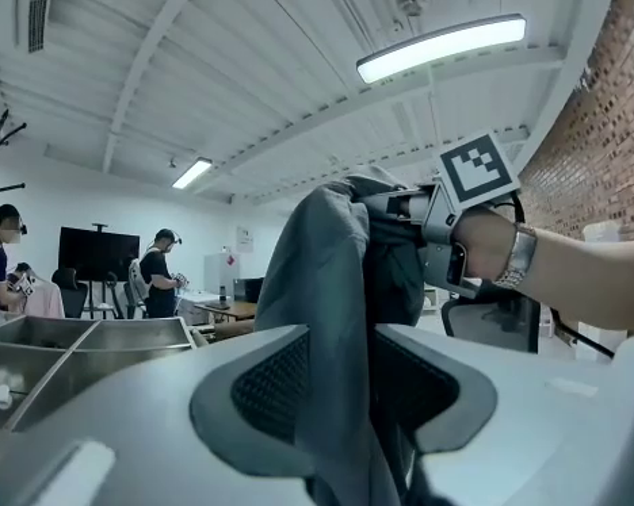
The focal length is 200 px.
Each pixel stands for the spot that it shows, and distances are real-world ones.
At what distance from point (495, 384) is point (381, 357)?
55 mm

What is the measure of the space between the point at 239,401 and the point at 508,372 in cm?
8.0

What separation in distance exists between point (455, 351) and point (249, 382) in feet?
0.23

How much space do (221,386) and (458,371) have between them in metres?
0.07

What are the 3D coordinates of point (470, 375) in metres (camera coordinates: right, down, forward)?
(0.044, 0.038, 0.047)

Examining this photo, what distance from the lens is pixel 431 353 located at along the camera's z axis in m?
0.06

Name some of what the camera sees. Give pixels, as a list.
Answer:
- garment (332, 336)

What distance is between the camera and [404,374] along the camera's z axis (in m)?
0.07

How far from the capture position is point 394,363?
0.263 feet

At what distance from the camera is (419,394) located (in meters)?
0.07

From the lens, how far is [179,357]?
64mm

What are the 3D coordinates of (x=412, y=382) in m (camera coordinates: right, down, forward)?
(0.035, 0.051, 0.069)

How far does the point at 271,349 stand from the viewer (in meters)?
0.07

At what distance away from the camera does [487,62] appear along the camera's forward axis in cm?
104.6

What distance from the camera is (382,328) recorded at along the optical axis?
0.09m
